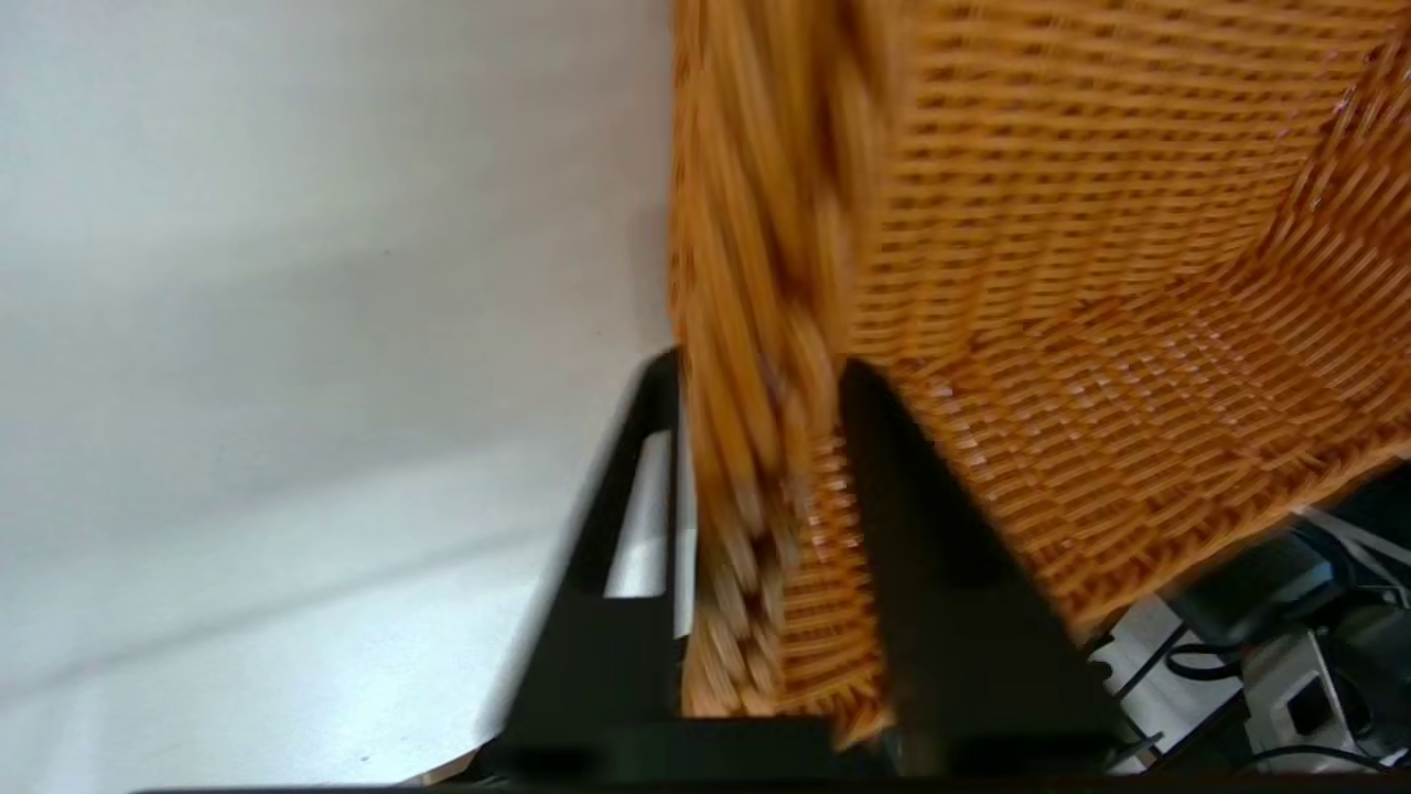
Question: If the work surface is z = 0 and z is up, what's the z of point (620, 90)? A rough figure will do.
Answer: 0 mm

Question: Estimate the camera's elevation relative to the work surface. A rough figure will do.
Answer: 133 mm

